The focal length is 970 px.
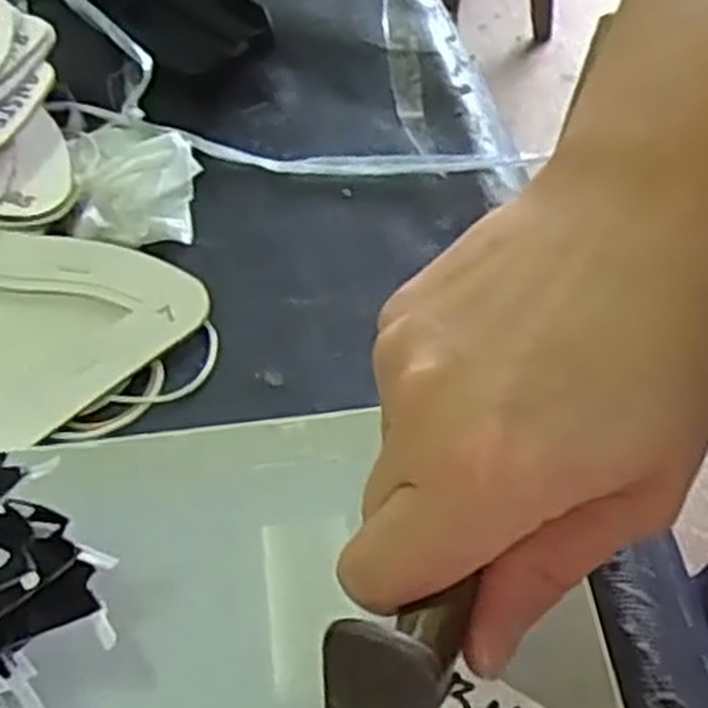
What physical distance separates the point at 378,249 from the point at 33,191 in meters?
0.147

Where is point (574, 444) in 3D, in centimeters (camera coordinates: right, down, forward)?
(4.4, 1.8, 19.9)

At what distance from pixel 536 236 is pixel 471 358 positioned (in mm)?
35

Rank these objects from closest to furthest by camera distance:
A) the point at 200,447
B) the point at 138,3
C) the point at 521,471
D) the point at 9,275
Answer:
the point at 521,471 < the point at 200,447 < the point at 9,275 < the point at 138,3

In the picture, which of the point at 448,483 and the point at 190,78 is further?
the point at 190,78

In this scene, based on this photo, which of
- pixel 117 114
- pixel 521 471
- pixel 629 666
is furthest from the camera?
pixel 117 114

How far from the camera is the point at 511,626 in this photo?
219mm

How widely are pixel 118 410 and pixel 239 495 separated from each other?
0.075 meters

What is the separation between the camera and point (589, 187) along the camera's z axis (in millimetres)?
224

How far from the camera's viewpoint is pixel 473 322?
216mm

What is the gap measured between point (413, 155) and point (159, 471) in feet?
0.632

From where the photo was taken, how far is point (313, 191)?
424 mm

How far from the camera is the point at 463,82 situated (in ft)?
1.543

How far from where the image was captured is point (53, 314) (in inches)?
14.38

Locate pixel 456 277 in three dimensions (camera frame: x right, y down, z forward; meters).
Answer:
(0.024, -0.018, 0.231)

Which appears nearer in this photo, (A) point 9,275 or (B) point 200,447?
(B) point 200,447

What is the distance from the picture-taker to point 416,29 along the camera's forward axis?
0.490m

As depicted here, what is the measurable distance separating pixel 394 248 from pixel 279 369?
0.074 m

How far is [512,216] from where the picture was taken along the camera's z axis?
235 millimetres

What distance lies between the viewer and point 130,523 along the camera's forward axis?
11.46 inches

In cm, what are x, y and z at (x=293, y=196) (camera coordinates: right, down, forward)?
(-2.7, -6.9, 42.4)

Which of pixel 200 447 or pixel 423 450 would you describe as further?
pixel 200 447

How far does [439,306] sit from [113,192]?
0.744 feet
